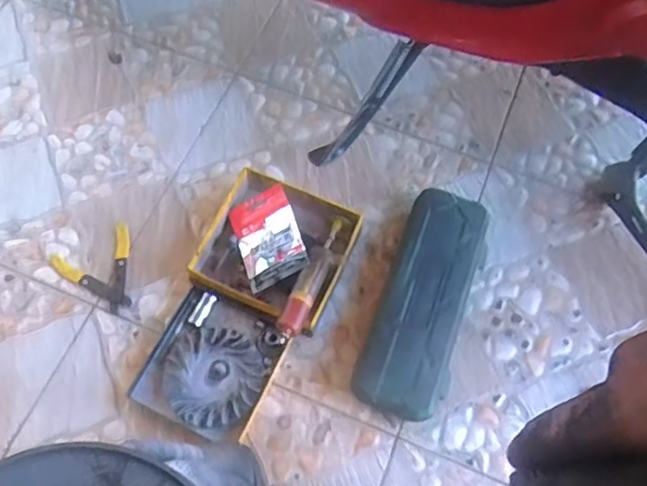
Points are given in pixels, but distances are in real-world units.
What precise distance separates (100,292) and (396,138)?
18.09 inches

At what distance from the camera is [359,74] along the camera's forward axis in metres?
0.934

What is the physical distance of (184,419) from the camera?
2.253ft

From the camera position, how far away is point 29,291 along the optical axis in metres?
0.763

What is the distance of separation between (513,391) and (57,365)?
1.825 feet

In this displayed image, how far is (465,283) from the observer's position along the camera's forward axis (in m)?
0.770

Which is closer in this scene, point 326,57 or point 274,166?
point 274,166

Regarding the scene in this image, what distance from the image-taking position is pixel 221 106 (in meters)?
0.894

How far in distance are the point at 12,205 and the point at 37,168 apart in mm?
63

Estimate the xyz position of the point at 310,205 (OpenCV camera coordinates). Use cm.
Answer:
(-1.7, -4.8, 78.3)

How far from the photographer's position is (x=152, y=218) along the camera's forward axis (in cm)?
81.4

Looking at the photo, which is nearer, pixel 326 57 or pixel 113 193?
pixel 113 193

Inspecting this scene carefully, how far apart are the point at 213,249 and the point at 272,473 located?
0.909ft

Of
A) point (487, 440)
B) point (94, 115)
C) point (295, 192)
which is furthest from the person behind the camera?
point (94, 115)

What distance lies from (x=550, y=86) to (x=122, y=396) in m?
0.765

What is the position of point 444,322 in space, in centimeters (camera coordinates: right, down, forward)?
(14.8, 9.7, 73.8)

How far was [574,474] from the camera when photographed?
0.183 metres

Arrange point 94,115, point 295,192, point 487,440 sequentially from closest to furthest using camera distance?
point 487,440
point 295,192
point 94,115

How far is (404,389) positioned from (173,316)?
295 mm

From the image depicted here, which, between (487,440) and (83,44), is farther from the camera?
(83,44)

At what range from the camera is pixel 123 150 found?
0.858 m

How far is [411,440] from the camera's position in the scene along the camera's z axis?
704 mm

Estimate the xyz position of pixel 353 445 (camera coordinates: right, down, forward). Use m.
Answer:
(0.034, 0.235, 0.702)
